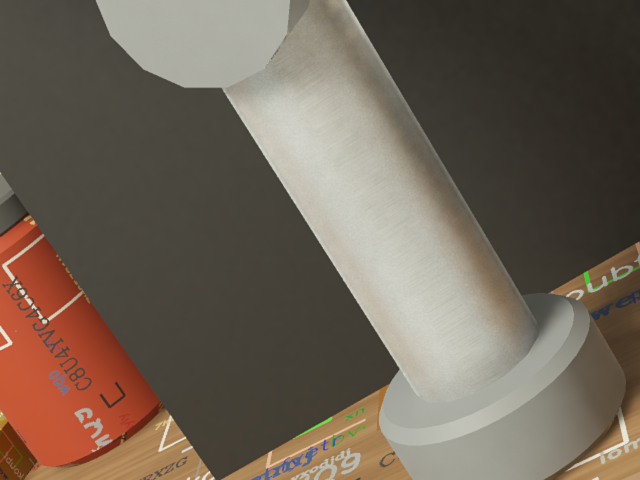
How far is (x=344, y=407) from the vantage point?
2.101 ft

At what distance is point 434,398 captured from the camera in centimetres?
51.5

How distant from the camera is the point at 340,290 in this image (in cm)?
62.4

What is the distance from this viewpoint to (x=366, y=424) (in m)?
0.62

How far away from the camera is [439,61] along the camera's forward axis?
596mm

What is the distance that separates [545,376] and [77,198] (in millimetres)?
213

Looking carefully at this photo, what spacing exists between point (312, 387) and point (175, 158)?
4.50 inches

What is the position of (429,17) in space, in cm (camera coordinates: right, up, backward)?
(4.3, 8.7, -59.1)

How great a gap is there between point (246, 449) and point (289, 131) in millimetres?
208

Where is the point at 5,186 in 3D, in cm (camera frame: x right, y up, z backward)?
(-15.3, 2.6, -73.8)

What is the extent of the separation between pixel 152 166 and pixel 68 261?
5.3cm

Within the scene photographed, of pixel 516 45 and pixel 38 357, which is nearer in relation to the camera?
pixel 516 45

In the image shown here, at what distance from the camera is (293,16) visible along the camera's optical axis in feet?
1.48

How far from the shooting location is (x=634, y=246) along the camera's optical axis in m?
0.62

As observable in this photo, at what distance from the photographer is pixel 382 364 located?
635mm

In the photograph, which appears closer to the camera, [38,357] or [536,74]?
[536,74]

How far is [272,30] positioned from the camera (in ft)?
1.48

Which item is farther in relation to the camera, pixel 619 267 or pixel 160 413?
pixel 160 413

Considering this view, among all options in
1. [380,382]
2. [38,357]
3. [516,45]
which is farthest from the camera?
[38,357]

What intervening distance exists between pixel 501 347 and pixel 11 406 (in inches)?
12.74

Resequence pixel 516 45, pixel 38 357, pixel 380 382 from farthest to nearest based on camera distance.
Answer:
pixel 38 357 → pixel 380 382 → pixel 516 45

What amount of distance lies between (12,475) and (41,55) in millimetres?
274

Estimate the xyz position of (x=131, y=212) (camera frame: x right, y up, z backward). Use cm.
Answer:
(-7.6, 1.1, -60.9)
